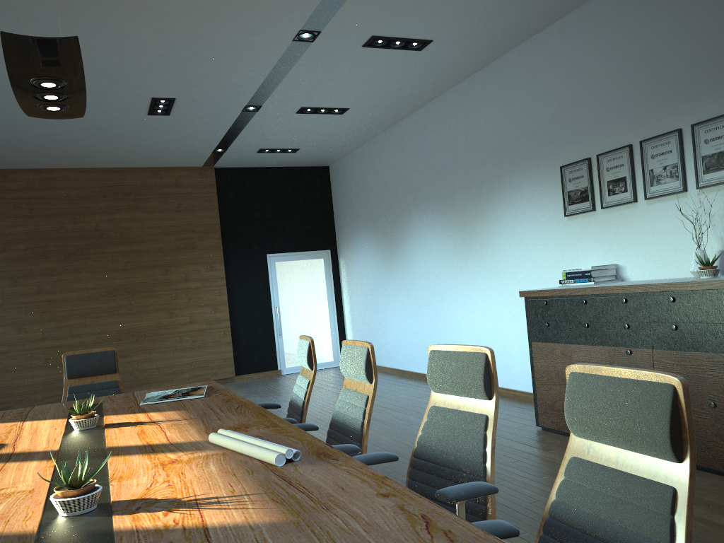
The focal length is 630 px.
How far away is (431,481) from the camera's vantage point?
255cm

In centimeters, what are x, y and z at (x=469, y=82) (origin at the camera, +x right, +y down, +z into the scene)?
(125, -253, 726)

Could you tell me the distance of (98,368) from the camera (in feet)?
16.0

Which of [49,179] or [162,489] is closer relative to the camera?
[162,489]

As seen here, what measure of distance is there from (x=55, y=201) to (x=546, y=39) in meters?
7.55

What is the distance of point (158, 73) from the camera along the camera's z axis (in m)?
6.23

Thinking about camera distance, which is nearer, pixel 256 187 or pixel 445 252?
pixel 445 252

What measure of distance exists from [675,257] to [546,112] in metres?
2.03

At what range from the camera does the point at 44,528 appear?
179 centimetres

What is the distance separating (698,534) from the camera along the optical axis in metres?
3.13

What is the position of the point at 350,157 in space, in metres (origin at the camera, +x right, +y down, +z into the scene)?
(-0.20, -2.44, 10.66)

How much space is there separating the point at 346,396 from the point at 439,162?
5.35 m

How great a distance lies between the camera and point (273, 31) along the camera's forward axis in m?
5.50

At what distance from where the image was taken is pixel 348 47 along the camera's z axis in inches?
237

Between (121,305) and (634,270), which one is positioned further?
(121,305)

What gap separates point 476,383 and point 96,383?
352 cm

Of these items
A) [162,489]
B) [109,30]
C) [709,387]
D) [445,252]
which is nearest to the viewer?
[162,489]

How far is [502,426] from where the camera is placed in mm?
5767

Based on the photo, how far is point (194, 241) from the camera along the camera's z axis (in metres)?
10.5

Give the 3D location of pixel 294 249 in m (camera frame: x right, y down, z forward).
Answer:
(-1.22, -0.91, 11.30)

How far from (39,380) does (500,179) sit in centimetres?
745

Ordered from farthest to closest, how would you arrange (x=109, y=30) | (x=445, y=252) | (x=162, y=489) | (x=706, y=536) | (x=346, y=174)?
(x=346, y=174), (x=445, y=252), (x=109, y=30), (x=706, y=536), (x=162, y=489)

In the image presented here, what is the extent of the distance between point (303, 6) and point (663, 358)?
3.84 meters
